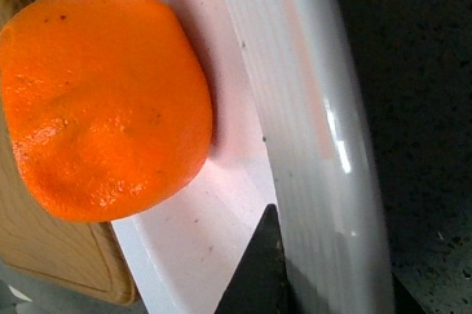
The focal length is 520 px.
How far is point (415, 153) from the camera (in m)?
0.141
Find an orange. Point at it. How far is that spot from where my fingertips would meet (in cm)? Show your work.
Where the fingertips would meet: at (287, 220), depth ≈ 10.0 cm
Orange: at (105, 118), depth ≈ 14.1 cm
Ahead = object depth - fingertip depth = 14.1 - 10.0 = 4.1 cm
Right of the fingertips ≈ -4.7 cm
Down from the fingertips ≈ -1.9 cm
Straight-line distance = sqrt(ahead^2 + right^2 + down^2) = sqrt(4.1^2 + (-4.7)^2 + (-1.9)^2) = 6.5 cm
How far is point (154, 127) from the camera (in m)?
0.146
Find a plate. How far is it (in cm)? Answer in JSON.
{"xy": [312, 110], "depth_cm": 6.1}
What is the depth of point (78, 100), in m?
0.140
